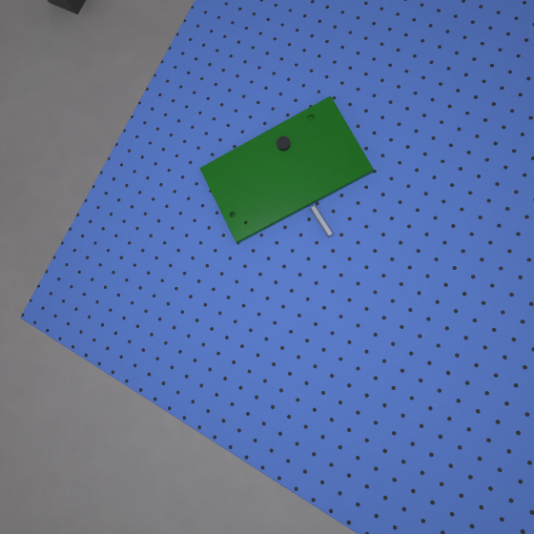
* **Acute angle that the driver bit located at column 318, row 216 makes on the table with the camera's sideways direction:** 59°
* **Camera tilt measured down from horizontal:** 78°
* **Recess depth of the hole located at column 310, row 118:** 4 mm
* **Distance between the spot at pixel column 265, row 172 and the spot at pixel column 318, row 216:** 87 mm
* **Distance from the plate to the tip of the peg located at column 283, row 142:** 7 mm
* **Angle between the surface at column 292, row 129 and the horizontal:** 0°
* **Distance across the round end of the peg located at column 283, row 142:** 17 mm
